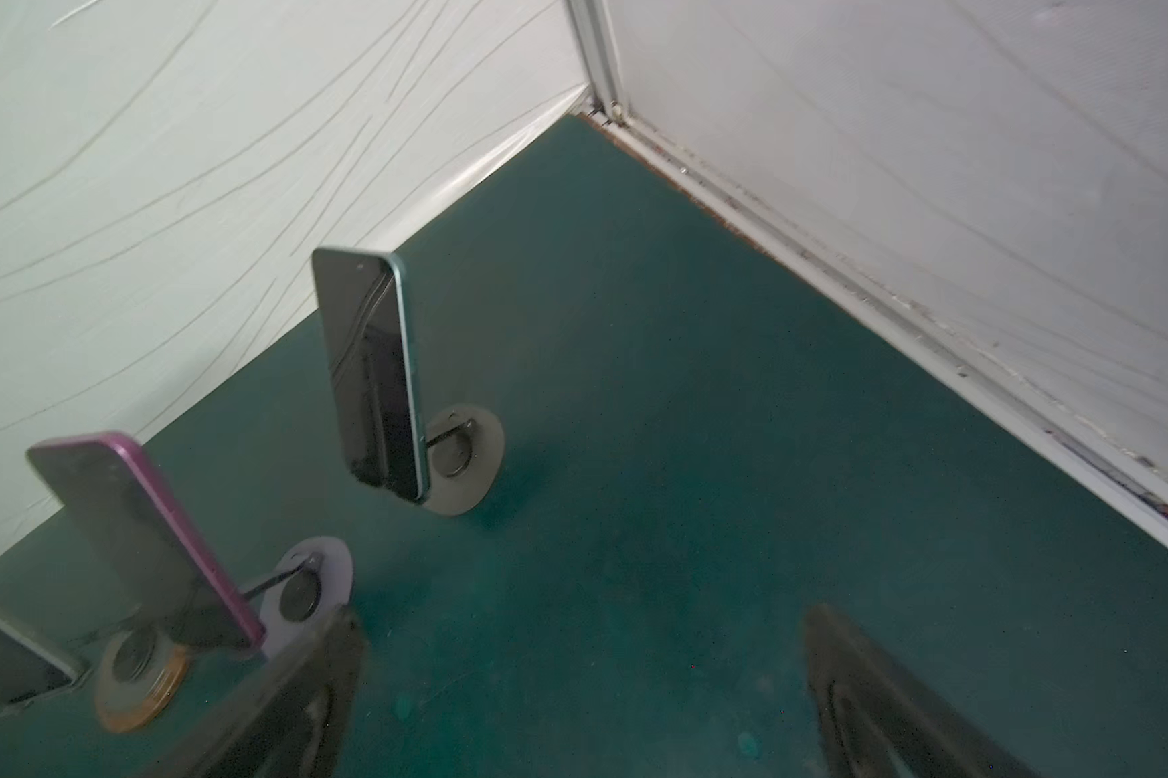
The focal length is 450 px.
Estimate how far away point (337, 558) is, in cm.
35.0
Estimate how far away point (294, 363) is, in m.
0.473
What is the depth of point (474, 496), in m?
0.336
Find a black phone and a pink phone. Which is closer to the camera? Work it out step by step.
Black phone: at (356, 277), depth ~ 25.4 cm
Pink phone: at (98, 470), depth ~ 22.7 cm
Comparison: 22.7 < 25.4
Answer: pink phone
